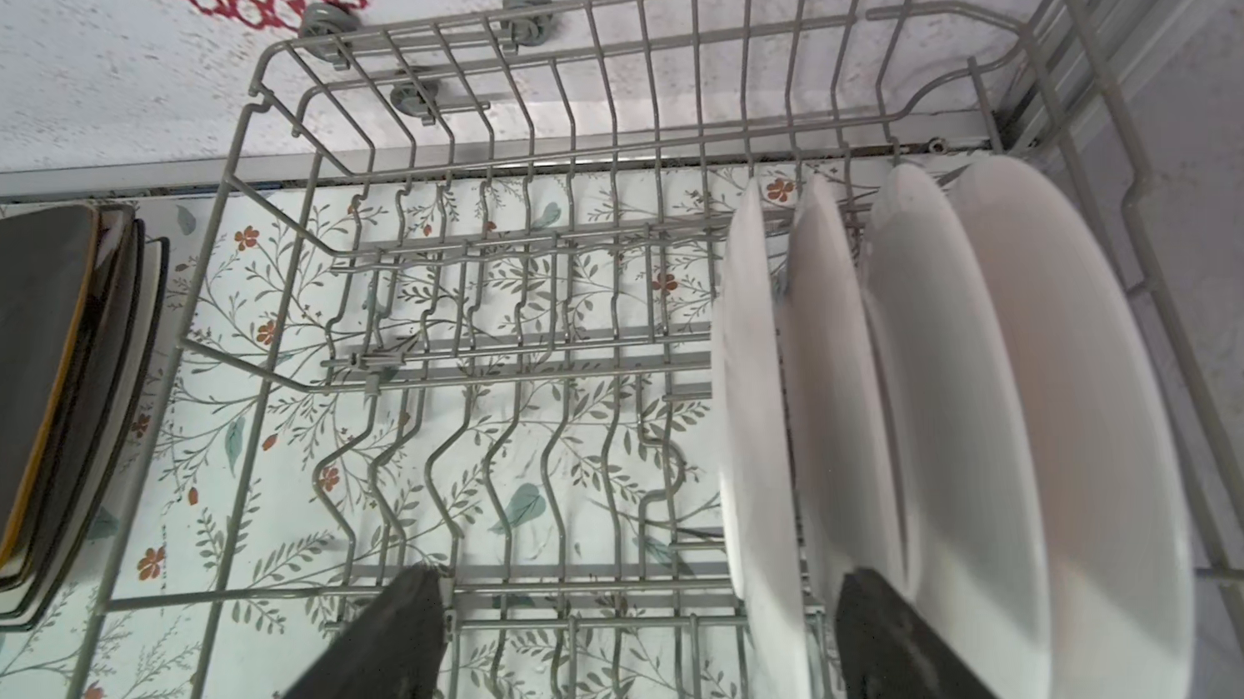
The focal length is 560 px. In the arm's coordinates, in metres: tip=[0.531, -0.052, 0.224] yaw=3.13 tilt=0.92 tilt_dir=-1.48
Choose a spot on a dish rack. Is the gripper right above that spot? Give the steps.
Dish rack: at (560, 137)
Where the gripper would land: (689, 578)
Gap right in the image: about -0.077 m
Gap up in the image: about 0.253 m
Image right, in the arm's axes = (cos(yaw), sin(yaw)) = (cos(3.13), sin(3.13)) = (-1.000, 0.012)
Image up, in the arm's axes = (-sin(yaw), cos(yaw)) = (-0.012, -1.000)
Move = gap right * image right + gap up * image up = -0.077 * (-1.000, 0.012) + 0.253 * (-0.012, -1.000) = (0.074, -0.254) m
New position = tip + move = (0.531, -0.052) + (0.074, -0.254) = (0.605, -0.306) m
Distance to move = sqrt(0.074^2 + (-0.254)^2) = 0.265 m
Lined up (within 0.02 m)? 0.265 >= 0.02, so no
